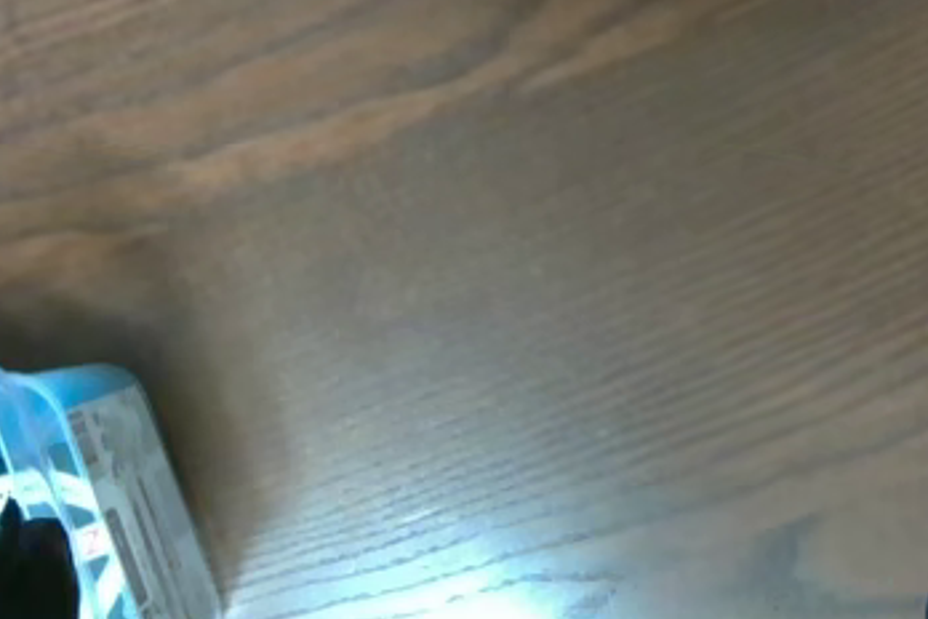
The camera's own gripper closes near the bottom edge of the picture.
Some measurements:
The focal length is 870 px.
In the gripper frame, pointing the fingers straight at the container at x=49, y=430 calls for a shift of 5 in left and 3 in down.
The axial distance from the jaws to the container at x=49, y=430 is 5 in.
